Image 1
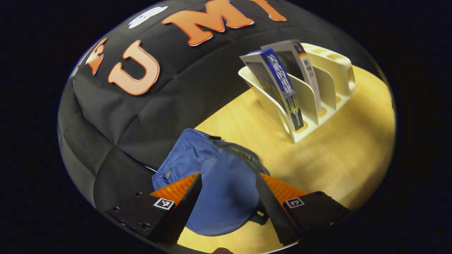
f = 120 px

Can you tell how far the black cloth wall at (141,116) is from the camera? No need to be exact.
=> 523 millimetres
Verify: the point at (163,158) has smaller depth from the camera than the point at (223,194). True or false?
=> false
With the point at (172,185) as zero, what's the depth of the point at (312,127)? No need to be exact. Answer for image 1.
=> 131 millimetres
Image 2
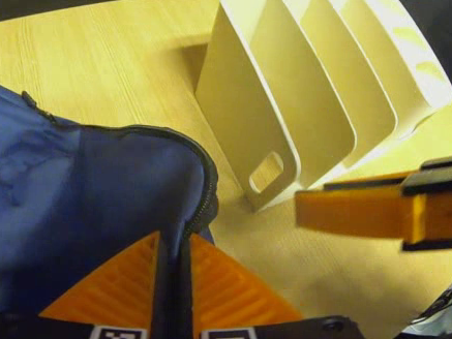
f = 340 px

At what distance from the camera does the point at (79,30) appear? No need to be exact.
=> 445 millimetres
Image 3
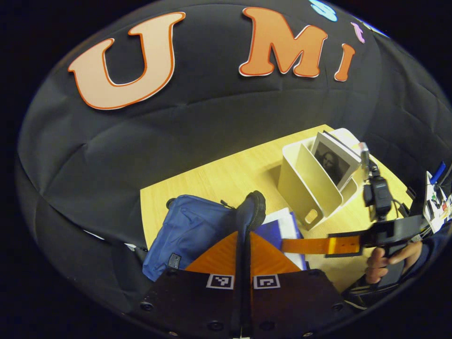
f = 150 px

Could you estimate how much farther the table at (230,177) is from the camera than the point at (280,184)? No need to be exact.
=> 96 millimetres
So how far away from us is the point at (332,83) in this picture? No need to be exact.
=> 464 millimetres
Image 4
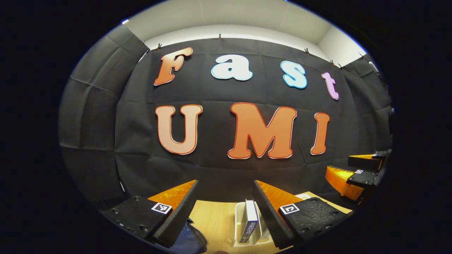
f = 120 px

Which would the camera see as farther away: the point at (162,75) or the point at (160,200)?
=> the point at (162,75)
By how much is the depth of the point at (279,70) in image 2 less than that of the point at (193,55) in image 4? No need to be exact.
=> 189 millimetres
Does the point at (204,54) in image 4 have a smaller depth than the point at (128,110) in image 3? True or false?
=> false
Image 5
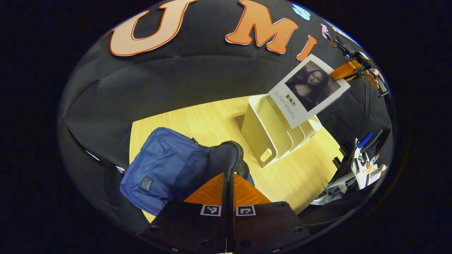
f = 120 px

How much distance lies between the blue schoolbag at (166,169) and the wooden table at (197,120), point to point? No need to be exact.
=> 311 millimetres
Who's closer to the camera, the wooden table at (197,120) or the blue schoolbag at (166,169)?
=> the blue schoolbag
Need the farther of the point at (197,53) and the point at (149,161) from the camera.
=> the point at (197,53)
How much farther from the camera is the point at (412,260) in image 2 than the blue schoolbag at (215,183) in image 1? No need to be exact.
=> 216 millimetres
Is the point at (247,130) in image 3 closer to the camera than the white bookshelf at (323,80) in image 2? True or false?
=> false
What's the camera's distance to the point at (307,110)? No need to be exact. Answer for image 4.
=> 536 millimetres
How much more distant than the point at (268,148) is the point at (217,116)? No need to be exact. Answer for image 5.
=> 215 millimetres
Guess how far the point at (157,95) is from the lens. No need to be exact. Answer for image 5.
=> 399 millimetres
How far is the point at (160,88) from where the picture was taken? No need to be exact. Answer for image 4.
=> 594 millimetres
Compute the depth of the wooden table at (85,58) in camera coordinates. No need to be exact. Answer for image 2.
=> 430 millimetres
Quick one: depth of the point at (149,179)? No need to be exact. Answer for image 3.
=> 544 millimetres
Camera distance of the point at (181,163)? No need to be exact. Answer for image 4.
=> 591 millimetres
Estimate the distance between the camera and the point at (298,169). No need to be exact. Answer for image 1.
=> 204 millimetres
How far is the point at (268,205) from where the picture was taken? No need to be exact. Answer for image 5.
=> 61 millimetres
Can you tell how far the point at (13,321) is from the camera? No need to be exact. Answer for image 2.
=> 67 millimetres
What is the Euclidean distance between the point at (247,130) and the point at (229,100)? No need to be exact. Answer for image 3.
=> 180 millimetres
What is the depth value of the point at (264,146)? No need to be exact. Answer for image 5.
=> 358 millimetres
